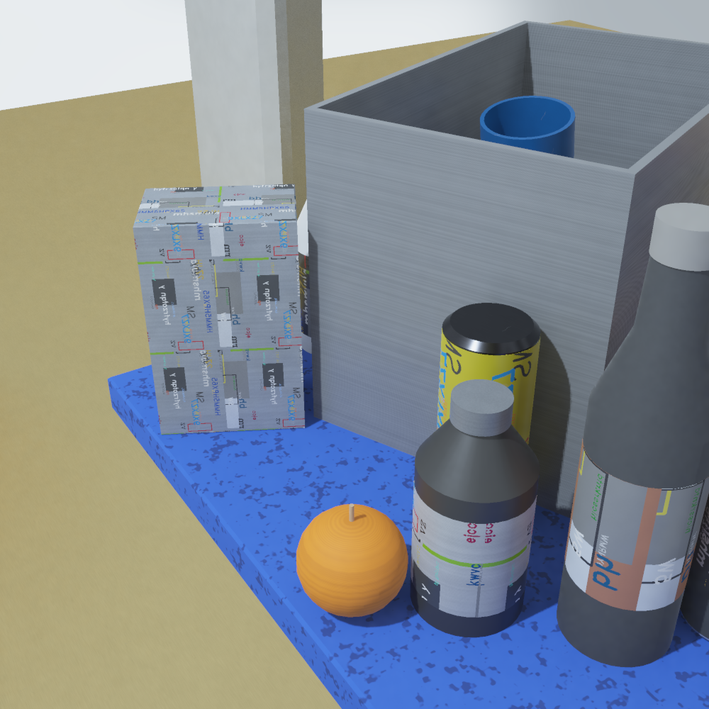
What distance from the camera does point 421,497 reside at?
459mm

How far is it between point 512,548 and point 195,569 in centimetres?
148.2

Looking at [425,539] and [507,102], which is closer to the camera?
[425,539]

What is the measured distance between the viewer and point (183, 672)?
163.0 centimetres

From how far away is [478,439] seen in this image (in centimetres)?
43.9

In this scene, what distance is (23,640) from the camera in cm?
169.3

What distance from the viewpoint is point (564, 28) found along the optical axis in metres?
0.736

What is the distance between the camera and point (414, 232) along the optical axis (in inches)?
21.16

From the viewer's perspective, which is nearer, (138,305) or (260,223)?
(260,223)

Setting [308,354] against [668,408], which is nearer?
[668,408]

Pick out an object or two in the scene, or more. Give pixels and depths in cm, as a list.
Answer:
- bottle [644,460]: 40.3 cm

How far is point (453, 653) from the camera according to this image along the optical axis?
1.559 ft

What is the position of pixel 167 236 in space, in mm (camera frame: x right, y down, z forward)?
(-114, -72, 564)

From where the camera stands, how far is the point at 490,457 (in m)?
0.439

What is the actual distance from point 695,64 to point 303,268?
1.083ft

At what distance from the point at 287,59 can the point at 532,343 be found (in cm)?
268.8

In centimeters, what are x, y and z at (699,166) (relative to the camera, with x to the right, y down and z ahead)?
(20.6, -11.2, 55.3)

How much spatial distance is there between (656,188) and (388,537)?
230mm
